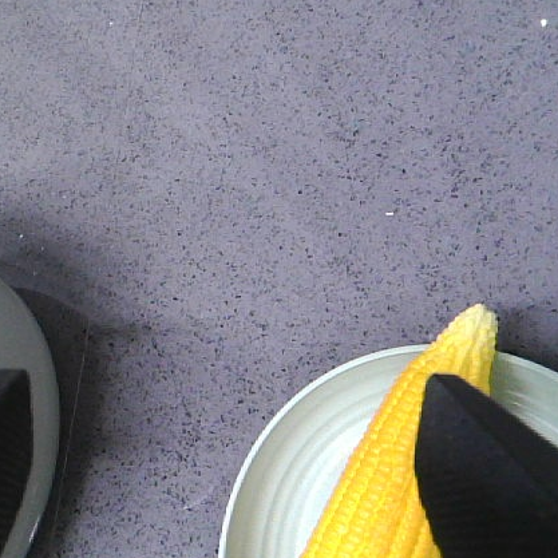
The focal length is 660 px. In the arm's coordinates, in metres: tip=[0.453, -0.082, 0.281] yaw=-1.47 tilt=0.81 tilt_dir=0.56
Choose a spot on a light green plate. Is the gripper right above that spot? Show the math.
Light green plate: at (293, 463)
Going straight down, the gripper lands at: (399, 465)
Gap right in the image ≈ -0.057 m
Gap up in the image ≈ 0.002 m
Image right, in the arm's axes = (cos(yaw), sin(yaw)) = (cos(-1.47), sin(-1.47)) = (0.101, -0.995)
Image up, in the arm's axes = (-sin(yaw), cos(yaw)) = (0.995, 0.101)
Move = gap right * image right + gap up * image up = -0.057 * (0.101, -0.995) + 0.002 * (0.995, 0.101) = (-0.004, 0.057) m
Target = tip + move = (0.453, -0.082) + (-0.004, 0.057) = (0.449, -0.025) m
Length of the move = sqrt((-0.004)^2 + 0.057^2) = 0.057 m
Lined up (within 0.02 m)? 0.057 >= 0.02, so no
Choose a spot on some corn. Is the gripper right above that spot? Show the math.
Corn: at (371, 549)
Going straight down, the gripper lands at: (399, 465)
Gap right in the image ≈ -0.013 m
Gap up in the image ≈ -0.032 m
Image right, in the arm's axes = (cos(yaw), sin(yaw)) = (cos(-1.47), sin(-1.47)) = (0.101, -0.995)
Image up, in the arm's axes = (-sin(yaw), cos(yaw)) = (0.995, 0.101)
Move = gap right * image right + gap up * image up = -0.013 * (0.101, -0.995) + (-0.032) * (0.995, 0.101) = (-0.033, 0.010) m
Target = tip + move = (0.453, -0.082) + (-0.033, 0.010) = (0.420, -0.072) m
Length of the move = sqrt((-0.033)^2 + 0.010^2) = 0.034 m
Lined up (within 0.02 m)? 0.034 >= 0.02, so no
